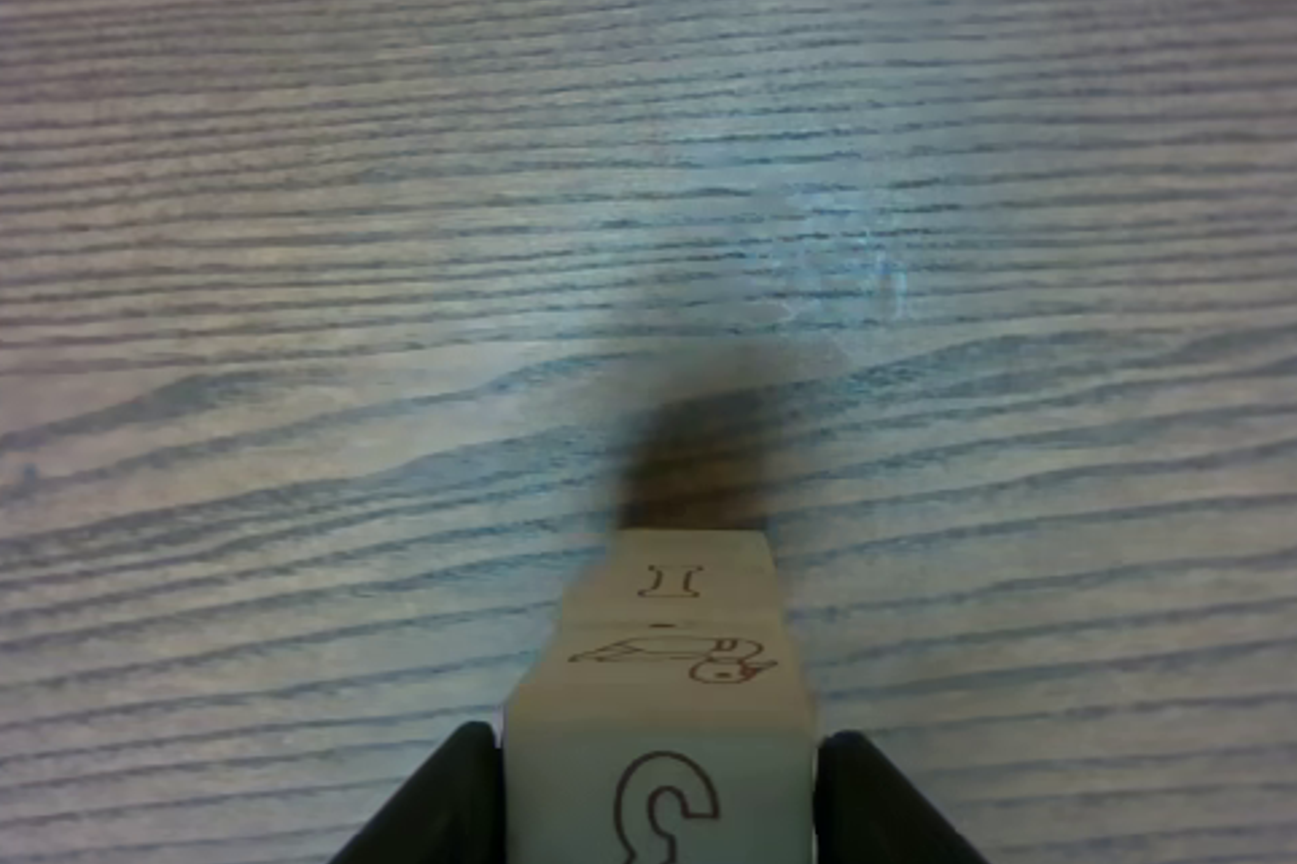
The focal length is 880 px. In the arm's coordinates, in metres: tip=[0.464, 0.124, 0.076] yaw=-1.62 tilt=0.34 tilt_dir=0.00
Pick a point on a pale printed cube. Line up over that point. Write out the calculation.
Pale printed cube: pixel (657, 779)
Spot straight below the gripper: (682, 774)
Error right in the image ≈ -0.002 m
Error up in the image ≈ 0.004 m
Image right, in the arm's axes = (cos(yaw), sin(yaw)) = (cos(-1.62), sin(-1.62)) = (-0.049, -0.999)
Image up, in the arm's axes = (-sin(yaw), cos(yaw)) = (0.999, -0.049)
Move = error right * image right + error up * image up = -0.002 * (-0.049, -0.999) + 0.004 * (0.999, -0.049) = (0.004, 0.002) m
New position = tip + move = (0.464, 0.124) + (0.004, 0.002) = (0.468, 0.126) m
Distance to move = sqrt(0.004^2 + 0.002^2) = 0.004 m
Lined up before the move (within 0.02 m)? 0.004 < 0.02, so yes
